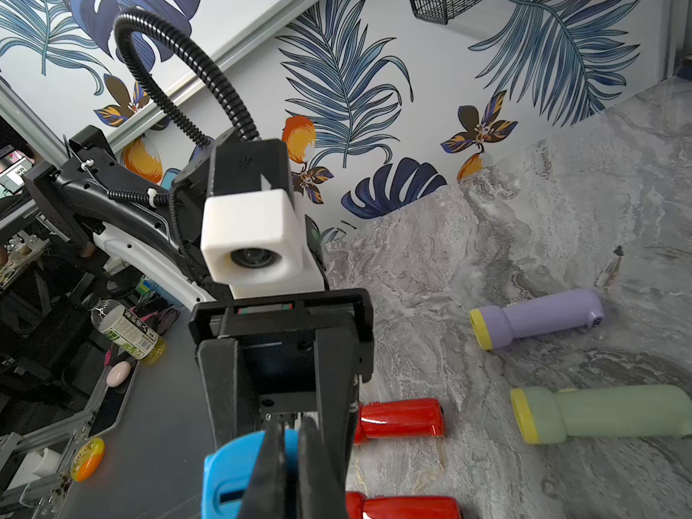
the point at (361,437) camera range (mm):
386
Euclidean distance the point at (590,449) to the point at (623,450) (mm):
22
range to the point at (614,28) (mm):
615
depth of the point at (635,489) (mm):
299
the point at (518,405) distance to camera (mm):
331
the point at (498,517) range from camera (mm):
315
